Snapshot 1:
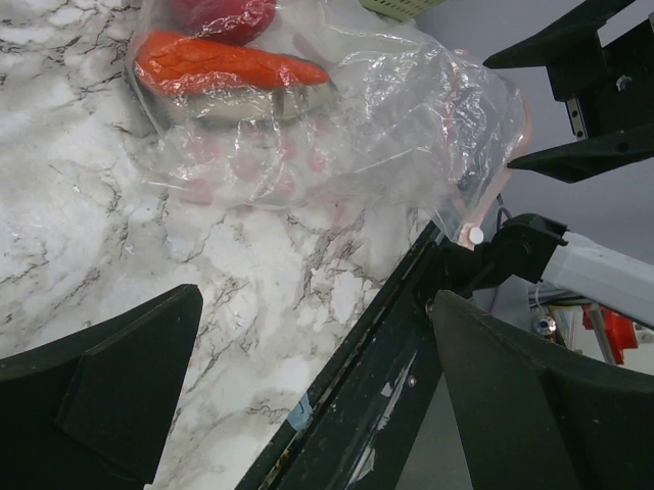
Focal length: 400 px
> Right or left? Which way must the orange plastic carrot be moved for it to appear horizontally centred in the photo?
right
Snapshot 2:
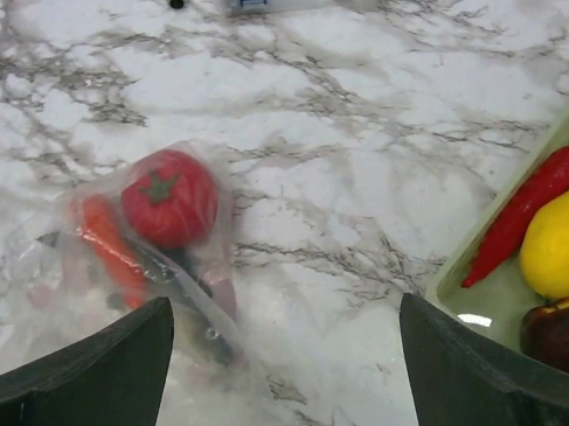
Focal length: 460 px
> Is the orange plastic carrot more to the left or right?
left
